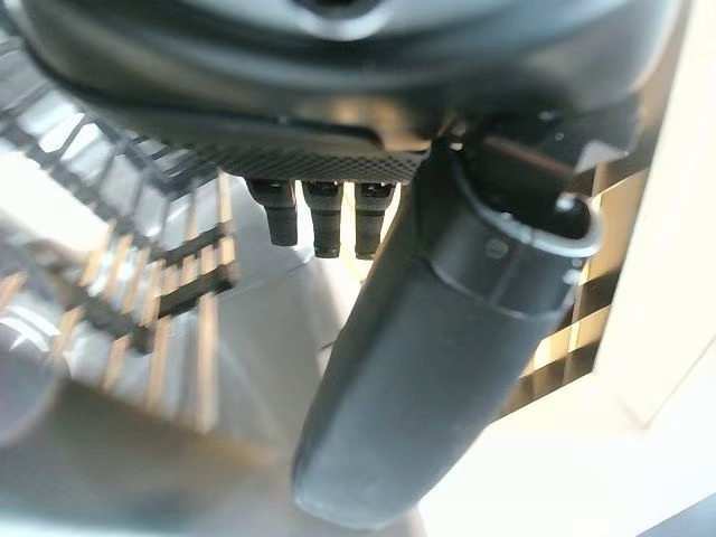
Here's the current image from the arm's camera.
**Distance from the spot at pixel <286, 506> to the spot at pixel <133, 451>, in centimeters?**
4.9 centimeters

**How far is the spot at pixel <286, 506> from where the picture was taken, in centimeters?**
11.1 centimeters

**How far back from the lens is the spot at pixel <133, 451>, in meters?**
0.092 meters

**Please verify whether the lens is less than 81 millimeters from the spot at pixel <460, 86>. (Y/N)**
Y

